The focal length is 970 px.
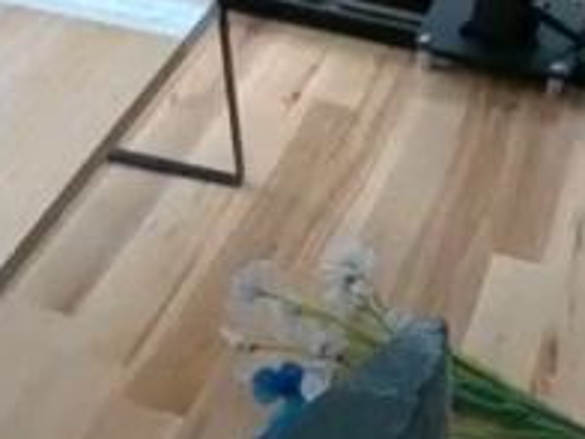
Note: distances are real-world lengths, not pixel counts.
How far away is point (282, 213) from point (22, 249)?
0.242 m

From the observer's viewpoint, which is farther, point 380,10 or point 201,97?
point 380,10

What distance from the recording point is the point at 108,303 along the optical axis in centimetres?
60.7

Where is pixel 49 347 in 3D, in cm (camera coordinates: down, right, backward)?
(7.2, -13.2, -58.5)

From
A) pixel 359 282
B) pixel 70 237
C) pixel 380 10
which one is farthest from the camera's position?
pixel 380 10

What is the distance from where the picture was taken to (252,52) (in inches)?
31.15

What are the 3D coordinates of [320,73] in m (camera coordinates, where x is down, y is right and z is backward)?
(-0.115, 0.025, -0.769)

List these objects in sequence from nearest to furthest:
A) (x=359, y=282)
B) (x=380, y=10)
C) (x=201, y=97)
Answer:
(x=359, y=282)
(x=201, y=97)
(x=380, y=10)

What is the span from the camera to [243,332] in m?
0.576

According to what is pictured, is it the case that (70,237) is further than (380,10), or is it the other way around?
(380,10)

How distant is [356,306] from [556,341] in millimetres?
122

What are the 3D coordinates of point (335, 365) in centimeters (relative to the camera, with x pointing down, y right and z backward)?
(8.1, 2.6, -54.5)

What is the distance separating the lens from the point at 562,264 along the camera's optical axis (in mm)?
611

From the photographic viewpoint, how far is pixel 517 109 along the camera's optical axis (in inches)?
28.77

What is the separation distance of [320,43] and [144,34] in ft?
0.901

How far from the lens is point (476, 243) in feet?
2.060

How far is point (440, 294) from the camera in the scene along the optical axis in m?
0.599

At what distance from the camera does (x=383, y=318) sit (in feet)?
1.886

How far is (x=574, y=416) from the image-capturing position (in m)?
0.527

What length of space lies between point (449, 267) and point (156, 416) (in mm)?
198

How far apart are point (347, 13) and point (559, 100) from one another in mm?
193

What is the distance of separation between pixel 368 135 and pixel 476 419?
0.844 feet
